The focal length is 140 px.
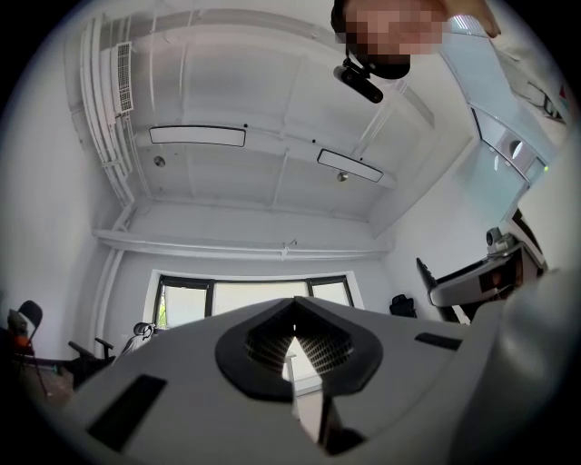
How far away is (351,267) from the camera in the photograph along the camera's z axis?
263.3 cm

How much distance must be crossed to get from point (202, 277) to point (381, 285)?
3.48m

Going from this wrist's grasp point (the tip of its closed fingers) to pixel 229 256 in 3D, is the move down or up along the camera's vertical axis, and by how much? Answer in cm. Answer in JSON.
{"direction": "down", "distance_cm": 29.1}

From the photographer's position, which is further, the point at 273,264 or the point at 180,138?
the point at 273,264

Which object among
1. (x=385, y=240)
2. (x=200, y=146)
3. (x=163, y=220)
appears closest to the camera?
(x=200, y=146)

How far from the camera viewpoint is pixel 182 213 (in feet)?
6.80

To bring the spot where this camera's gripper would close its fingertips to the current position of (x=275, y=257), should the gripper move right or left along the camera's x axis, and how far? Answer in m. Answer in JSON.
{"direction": "left", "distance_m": 0.250}

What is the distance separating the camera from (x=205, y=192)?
7.682 feet

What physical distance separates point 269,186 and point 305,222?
102.9 centimetres

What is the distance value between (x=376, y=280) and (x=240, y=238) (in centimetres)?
289.6

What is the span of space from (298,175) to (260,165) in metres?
0.70

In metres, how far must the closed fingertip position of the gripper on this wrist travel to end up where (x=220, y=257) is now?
2.03

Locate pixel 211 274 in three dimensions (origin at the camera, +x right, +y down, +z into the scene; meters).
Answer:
(-1.187, 0.628, 1.807)

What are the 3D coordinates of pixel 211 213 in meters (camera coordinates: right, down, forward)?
(-1.445, -0.334, 2.276)

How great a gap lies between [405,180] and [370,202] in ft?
3.29

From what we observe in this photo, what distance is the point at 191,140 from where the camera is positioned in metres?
1.17

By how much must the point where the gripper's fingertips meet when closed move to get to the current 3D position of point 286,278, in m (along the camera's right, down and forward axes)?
(-0.097, 0.744, 2.183)

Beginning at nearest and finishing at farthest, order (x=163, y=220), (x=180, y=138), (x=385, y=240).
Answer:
1. (x=180, y=138)
2. (x=163, y=220)
3. (x=385, y=240)

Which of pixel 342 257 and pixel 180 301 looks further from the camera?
pixel 342 257

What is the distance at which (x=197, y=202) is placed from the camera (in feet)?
7.55

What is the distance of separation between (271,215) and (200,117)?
203.1cm

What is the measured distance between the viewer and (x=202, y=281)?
1.96 metres

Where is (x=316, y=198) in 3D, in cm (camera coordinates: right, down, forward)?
(53.4, -73.0, 288.1)

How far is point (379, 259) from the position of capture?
9.891 ft

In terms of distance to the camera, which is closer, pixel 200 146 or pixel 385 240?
pixel 200 146

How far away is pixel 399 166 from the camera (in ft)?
8.04

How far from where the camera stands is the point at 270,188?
255.1 centimetres
